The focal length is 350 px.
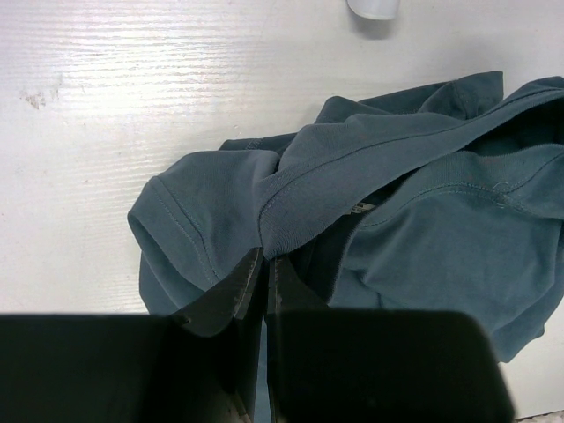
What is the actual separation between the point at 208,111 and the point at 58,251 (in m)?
0.15

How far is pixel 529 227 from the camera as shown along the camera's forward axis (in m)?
0.22

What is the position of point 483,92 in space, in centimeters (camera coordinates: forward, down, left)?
(25.3, -9.2, -15.2)

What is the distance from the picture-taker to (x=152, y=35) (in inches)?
9.08

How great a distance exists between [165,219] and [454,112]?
0.22 metres

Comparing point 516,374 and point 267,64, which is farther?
point 516,374

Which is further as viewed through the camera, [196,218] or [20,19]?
[20,19]

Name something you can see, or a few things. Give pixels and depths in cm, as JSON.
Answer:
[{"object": "t-shirt", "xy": [423, 220], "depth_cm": 21.7}]

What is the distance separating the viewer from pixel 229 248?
190 mm

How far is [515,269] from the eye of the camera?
8.79 inches

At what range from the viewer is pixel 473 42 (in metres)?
0.26

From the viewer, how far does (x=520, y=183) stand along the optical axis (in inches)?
8.34

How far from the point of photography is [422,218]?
21.7cm

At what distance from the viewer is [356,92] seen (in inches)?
10.13

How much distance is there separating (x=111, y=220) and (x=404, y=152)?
0.20 m

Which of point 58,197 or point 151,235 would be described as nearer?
point 151,235

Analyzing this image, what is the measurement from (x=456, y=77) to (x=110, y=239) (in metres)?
0.29

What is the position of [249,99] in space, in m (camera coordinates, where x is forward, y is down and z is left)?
(0.247, -0.085, 0.021)
